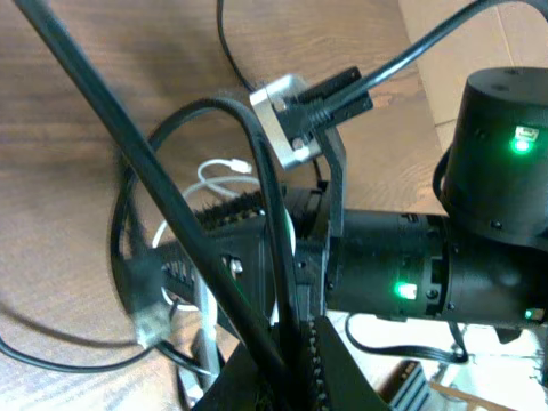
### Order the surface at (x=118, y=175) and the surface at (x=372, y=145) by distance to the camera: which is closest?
The surface at (x=118, y=175).

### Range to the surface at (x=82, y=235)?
28.8 centimetres.

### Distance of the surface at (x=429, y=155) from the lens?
73.6 centimetres.

